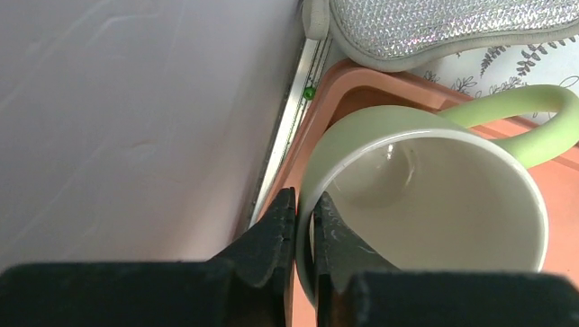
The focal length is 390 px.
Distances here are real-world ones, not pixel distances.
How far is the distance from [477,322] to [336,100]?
176 millimetres

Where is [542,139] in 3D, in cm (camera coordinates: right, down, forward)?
(8.4, -0.8, 12.3)

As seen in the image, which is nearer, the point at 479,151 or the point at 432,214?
the point at 479,151

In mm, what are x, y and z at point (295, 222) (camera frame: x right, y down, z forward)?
(2, 19, 124)

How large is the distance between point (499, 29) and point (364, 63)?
7.2 cm

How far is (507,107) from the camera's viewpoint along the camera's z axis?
0.147 m

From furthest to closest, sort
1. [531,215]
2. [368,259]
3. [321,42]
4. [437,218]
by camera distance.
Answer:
[321,42], [437,218], [531,215], [368,259]

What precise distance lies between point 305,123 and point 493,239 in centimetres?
11.1

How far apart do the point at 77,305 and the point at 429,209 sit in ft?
0.532

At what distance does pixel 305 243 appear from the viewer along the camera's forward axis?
4.77 inches

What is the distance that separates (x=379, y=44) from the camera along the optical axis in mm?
198

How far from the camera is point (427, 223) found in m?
0.171

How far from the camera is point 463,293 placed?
32 mm

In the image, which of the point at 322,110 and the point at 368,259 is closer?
the point at 368,259

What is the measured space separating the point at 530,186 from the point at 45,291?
12.6 cm

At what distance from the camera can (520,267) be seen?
0.129 metres

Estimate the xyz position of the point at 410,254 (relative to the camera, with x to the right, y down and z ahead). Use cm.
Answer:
(5.3, 4.0, 16.7)

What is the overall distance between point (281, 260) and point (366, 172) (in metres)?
0.112

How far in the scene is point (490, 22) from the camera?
0.191 meters

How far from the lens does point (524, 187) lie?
0.118 metres

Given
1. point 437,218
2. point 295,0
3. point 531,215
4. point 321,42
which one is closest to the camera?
point 531,215

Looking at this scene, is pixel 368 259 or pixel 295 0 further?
pixel 295 0

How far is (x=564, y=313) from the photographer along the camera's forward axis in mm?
31
